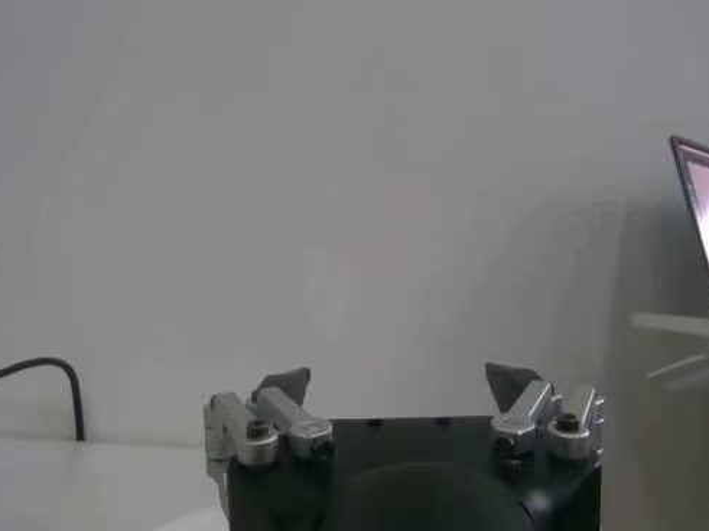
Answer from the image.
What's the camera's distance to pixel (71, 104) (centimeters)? 52.1 centimetres
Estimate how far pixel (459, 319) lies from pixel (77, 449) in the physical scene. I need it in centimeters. 43.8 centimetres
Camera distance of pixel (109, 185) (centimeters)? 52.5 centimetres
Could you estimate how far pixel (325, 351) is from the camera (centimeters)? 56.0 centimetres
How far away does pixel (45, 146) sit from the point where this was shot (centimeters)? 51.6 centimetres
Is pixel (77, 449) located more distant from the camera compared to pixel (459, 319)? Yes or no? No
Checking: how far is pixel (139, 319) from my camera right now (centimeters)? 52.5 centimetres
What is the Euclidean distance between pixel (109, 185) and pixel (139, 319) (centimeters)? 14.7 centimetres
